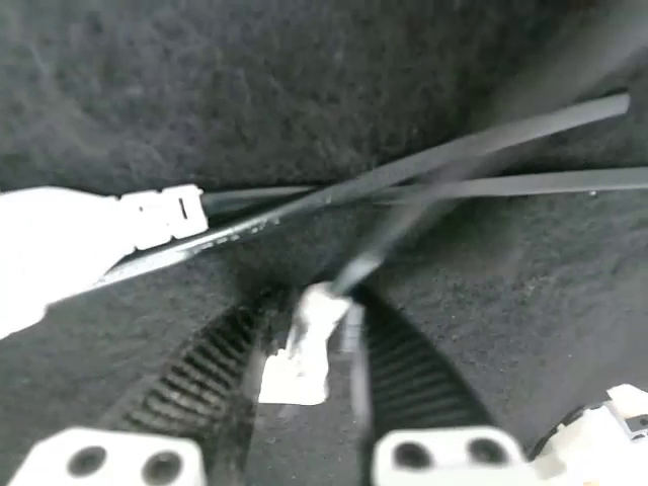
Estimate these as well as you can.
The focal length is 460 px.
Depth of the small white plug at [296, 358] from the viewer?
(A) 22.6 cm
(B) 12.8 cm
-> B
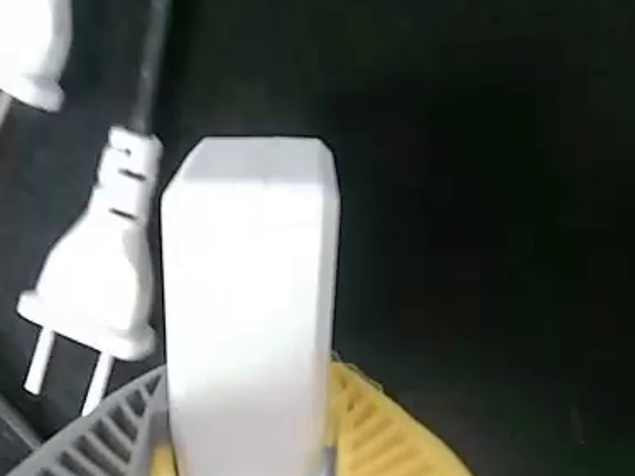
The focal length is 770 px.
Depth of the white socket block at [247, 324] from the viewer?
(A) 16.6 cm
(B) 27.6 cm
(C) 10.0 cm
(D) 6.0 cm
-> C
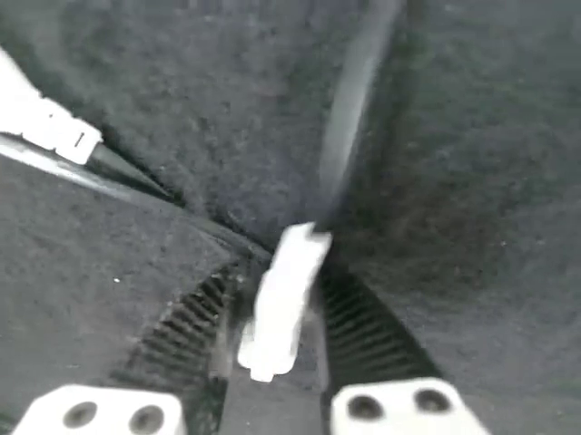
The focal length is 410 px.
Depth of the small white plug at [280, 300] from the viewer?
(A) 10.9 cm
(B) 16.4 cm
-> A
